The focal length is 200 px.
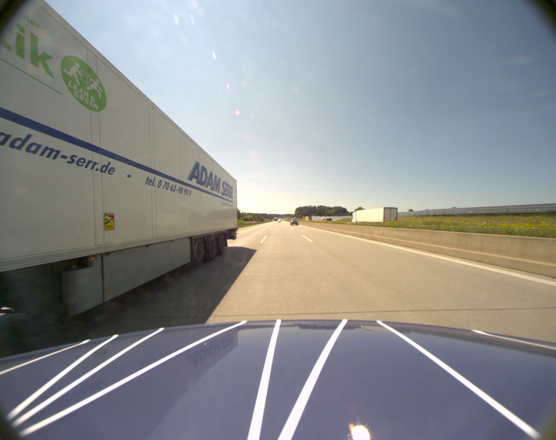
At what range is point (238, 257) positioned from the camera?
890 centimetres

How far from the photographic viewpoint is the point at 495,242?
5851 millimetres

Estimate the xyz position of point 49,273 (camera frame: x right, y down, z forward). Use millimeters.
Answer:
(-2538, 568, 2158)

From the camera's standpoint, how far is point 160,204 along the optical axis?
423 centimetres

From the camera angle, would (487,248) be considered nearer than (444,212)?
Yes

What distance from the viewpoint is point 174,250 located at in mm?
4800

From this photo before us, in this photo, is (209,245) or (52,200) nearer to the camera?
(52,200)

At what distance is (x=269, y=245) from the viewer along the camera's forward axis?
12.7 m

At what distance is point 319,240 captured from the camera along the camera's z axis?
1484 centimetres

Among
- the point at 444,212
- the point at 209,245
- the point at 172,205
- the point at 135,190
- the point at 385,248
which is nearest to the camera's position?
the point at 135,190

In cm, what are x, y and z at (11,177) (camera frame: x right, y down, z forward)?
(-256, -42, 187)

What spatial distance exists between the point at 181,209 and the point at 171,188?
2.10ft

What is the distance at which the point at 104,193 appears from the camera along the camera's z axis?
2863 millimetres

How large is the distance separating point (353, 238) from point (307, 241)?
3955 millimetres

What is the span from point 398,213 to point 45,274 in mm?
40745

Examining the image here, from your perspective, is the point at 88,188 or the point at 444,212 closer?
the point at 88,188

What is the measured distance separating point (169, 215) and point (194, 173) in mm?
1970

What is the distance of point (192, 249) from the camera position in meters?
5.80

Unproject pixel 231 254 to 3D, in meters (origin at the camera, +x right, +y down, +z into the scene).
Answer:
(-2.36, 1.61, 9.68)

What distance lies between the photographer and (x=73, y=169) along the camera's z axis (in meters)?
2.43

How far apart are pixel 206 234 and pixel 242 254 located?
3.16m

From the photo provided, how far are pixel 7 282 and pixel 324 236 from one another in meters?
17.2

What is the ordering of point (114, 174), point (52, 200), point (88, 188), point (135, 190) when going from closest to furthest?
point (52, 200)
point (88, 188)
point (114, 174)
point (135, 190)
